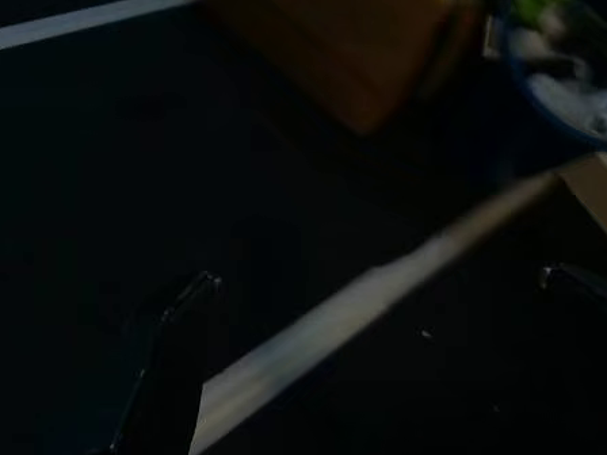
Figure out whether the point at (340, 306) or the point at (474, 20) is nearer the camera.
[A] the point at (474, 20)
[B] the point at (340, 306)
[A] the point at (474, 20)
Figure out whether the point at (133, 16) or the point at (327, 336) is nearer the camera.
[A] the point at (133, 16)
[B] the point at (327, 336)
[B] the point at (327, 336)
Figure out whether the point at (293, 75) or the point at (240, 336) is nearer the camera.
[A] the point at (293, 75)
[B] the point at (240, 336)
[B] the point at (240, 336)
What distance is the point at (294, 48) from the camera at?
[A] 80.3 cm
[B] 165.2 cm
[A] 80.3 cm
What's the straight distance from the point at (340, 306) over to the point at (294, 48)?
[A] 27.2 cm
[B] 13.6 cm
[C] 19.2 cm
[D] 38.4 cm
[D] 38.4 cm
